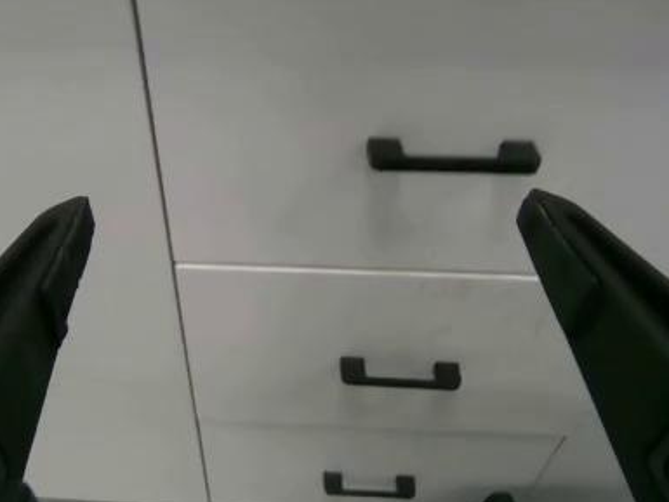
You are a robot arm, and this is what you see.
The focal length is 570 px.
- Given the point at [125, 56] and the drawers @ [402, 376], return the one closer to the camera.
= point at [125, 56]
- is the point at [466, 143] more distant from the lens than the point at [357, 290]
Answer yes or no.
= No.
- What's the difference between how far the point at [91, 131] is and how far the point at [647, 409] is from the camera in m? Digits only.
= 0.227
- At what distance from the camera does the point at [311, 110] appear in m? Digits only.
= 0.324
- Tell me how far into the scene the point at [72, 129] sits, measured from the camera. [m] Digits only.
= 0.320
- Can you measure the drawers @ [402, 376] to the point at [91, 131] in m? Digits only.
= 0.318
